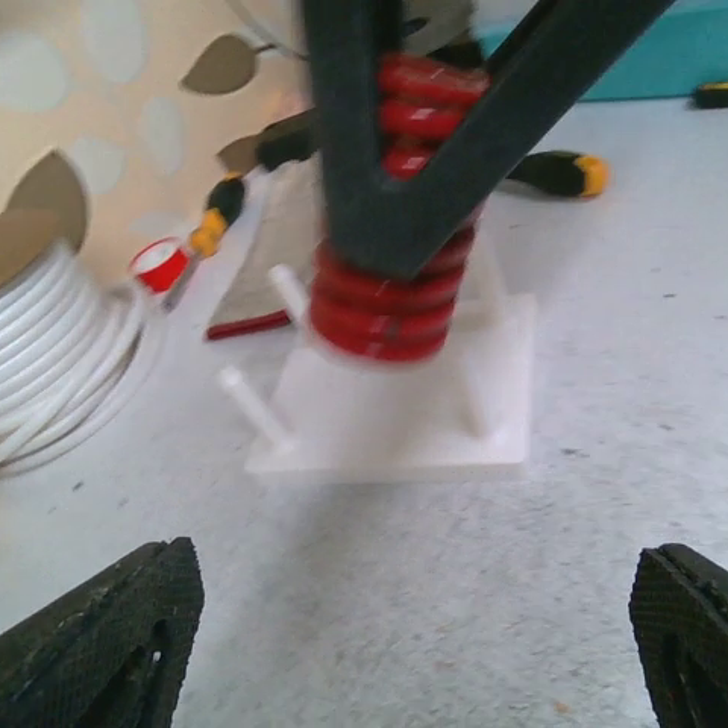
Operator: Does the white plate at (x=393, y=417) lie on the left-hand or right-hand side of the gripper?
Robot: left
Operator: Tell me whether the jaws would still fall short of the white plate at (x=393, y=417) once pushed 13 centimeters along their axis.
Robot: yes
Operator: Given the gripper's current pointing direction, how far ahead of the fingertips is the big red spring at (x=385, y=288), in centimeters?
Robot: 5.8 centimeters
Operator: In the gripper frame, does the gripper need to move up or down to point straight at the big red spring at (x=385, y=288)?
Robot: up
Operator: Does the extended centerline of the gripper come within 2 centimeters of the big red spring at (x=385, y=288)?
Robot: no
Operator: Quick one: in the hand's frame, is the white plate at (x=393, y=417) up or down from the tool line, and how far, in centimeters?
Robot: 8.9 centimeters down
